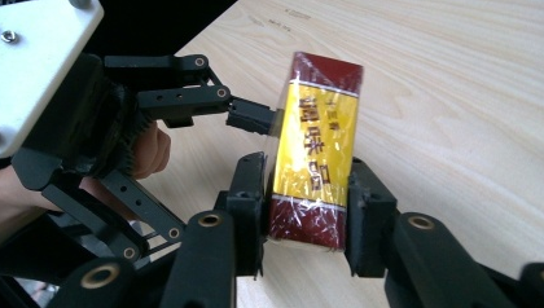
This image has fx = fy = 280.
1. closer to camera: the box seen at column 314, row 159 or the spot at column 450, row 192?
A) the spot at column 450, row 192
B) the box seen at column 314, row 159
B) the box seen at column 314, row 159
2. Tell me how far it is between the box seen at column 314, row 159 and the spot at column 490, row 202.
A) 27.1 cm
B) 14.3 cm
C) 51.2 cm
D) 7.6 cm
B) 14.3 cm
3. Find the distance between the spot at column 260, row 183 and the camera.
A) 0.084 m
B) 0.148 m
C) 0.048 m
A) 0.084 m
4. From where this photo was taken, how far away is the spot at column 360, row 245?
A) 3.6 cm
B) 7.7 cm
B) 7.7 cm
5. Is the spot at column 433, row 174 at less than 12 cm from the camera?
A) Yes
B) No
B) No
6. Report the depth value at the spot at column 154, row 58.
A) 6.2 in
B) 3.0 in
A) 6.2 in
